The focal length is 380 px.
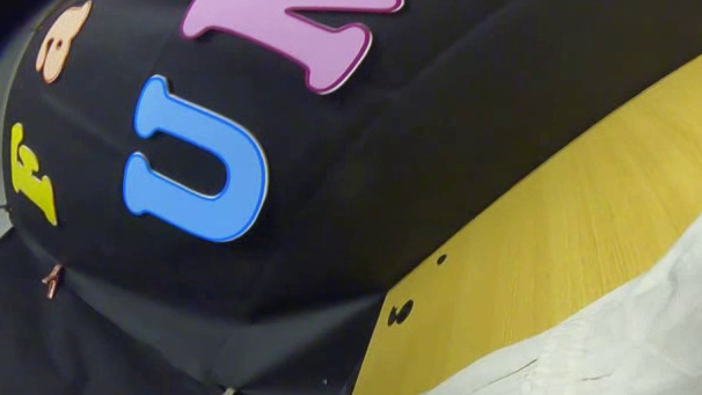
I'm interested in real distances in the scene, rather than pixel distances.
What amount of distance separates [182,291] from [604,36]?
1006mm

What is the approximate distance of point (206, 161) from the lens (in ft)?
2.039

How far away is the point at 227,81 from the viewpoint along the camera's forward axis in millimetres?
527

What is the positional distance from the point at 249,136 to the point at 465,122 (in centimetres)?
32.9

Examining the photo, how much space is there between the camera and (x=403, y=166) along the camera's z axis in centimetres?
58.6

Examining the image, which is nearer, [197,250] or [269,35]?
[269,35]

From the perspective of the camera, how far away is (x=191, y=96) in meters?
0.546

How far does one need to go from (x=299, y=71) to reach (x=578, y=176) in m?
0.421

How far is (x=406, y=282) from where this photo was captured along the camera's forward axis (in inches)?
30.23

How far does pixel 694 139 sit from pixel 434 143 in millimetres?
359

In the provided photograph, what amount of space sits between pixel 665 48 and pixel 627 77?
88 millimetres

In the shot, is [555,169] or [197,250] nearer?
[555,169]

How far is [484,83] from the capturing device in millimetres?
478

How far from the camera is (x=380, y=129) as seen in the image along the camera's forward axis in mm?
549

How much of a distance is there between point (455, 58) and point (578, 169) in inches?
9.59

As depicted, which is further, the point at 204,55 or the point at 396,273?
the point at 396,273

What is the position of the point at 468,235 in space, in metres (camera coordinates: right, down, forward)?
(0.208, 0.074, 0.632)

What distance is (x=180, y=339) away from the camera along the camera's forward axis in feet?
3.029

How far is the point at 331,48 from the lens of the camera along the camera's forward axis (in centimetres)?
48.0

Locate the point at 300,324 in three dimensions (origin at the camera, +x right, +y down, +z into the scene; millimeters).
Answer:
(-132, 333, 839)

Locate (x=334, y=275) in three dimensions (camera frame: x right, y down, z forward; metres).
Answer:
(-0.038, 0.181, 0.765)

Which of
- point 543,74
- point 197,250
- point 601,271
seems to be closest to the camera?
point 601,271

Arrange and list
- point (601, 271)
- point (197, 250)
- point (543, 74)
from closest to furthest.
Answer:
1. point (601, 271)
2. point (543, 74)
3. point (197, 250)
